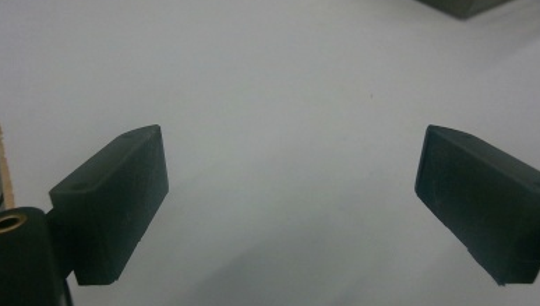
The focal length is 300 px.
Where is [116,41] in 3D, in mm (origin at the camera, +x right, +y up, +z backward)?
(-119, 87, -233)

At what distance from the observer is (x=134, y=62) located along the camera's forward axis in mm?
213

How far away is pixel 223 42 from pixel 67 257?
197 mm

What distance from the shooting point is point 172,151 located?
0.158 m

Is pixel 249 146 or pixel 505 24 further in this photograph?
pixel 505 24

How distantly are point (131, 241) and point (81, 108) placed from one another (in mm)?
139

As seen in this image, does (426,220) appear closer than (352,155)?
Yes

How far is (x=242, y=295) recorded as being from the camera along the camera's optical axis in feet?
0.367

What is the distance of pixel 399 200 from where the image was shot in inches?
5.44

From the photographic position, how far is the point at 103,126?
0.560 ft

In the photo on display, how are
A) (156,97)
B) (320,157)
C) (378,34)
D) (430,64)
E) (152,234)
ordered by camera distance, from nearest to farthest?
(152,234) → (320,157) → (156,97) → (430,64) → (378,34)

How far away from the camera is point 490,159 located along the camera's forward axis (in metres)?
0.073

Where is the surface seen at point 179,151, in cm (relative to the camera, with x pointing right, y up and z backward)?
(-4.7, 0.1, -15.8)

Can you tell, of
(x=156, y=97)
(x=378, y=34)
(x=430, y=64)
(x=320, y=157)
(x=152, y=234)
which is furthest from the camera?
(x=378, y=34)

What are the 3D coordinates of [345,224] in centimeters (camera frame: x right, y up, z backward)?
(3.2, -3.1, -13.1)

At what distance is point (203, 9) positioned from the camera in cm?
26.9

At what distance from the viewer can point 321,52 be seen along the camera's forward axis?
0.221m

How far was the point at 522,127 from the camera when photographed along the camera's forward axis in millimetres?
168

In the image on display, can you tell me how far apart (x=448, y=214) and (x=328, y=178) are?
0.066 meters

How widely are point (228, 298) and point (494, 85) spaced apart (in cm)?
20.5

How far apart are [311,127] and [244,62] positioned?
77mm

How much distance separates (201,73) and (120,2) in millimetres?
150

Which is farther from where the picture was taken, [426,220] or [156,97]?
[156,97]
